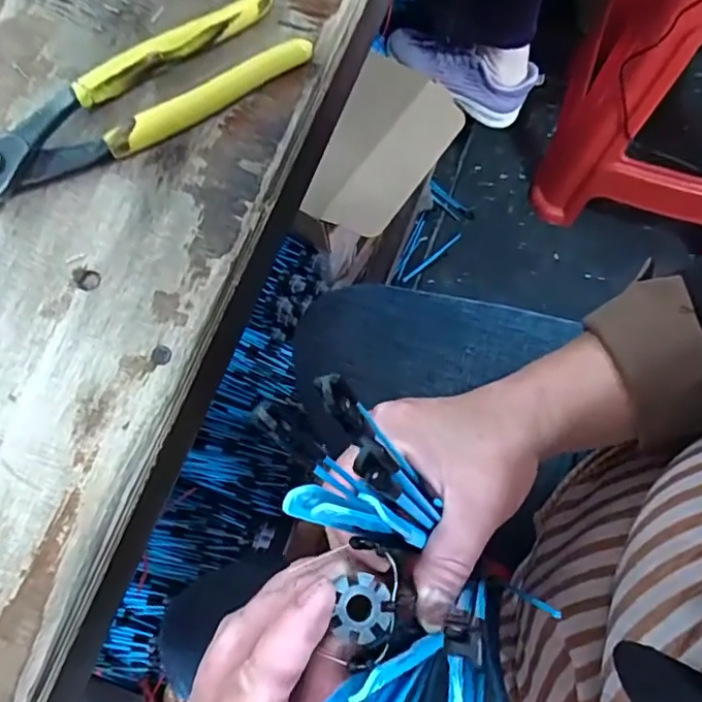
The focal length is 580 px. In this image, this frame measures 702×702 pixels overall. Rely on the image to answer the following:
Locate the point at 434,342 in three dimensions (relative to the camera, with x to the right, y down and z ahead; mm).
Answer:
(60, -6, 420)

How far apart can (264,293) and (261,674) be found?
2.301 ft

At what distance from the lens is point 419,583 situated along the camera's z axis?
0.702ft

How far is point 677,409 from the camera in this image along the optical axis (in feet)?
0.87

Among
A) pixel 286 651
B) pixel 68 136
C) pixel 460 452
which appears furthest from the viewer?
pixel 68 136

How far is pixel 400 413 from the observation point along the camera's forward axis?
0.788 feet

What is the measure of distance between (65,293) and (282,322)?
25.92 inches

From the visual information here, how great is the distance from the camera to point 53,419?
242 mm

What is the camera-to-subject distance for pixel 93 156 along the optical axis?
0.28 m

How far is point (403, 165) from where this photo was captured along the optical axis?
820 millimetres

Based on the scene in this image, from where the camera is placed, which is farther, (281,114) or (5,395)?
(281,114)

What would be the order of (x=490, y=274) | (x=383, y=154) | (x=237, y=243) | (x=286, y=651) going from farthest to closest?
1. (x=490, y=274)
2. (x=383, y=154)
3. (x=237, y=243)
4. (x=286, y=651)

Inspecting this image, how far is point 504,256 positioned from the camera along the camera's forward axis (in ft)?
3.64

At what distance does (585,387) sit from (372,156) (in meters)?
0.64

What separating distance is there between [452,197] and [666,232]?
15.98 inches

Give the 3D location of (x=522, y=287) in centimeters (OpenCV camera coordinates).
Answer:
(33.0, -12.1, 111.9)

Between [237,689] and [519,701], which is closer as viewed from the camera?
[237,689]

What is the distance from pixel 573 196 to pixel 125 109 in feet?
3.10

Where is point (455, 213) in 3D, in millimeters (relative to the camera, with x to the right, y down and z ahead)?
(206, -268, 1150)

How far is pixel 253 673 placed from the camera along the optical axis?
17.1 cm

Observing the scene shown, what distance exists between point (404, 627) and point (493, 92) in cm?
96.5

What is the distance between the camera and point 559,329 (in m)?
0.42

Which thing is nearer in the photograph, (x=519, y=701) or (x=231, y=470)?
(x=519, y=701)
